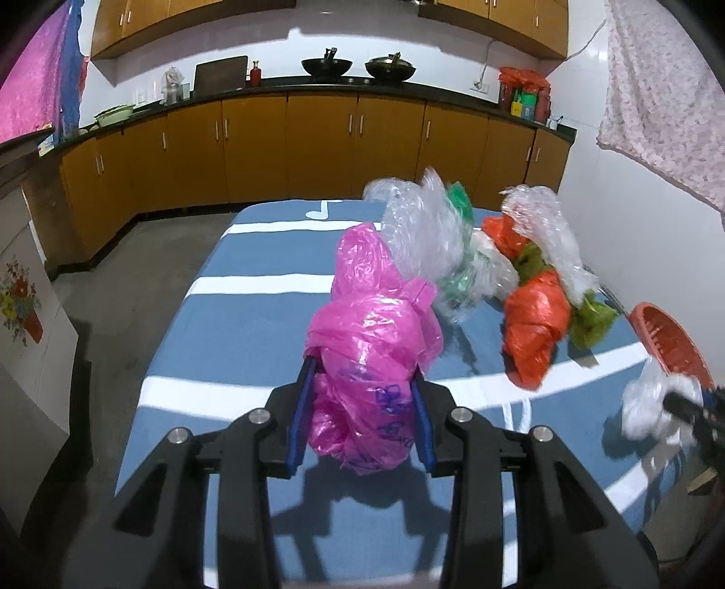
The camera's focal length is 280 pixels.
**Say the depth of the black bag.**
I can't see the black bag here.

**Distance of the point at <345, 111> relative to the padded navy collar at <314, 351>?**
I'd need a view that shows the padded navy collar, and this one doesn't.

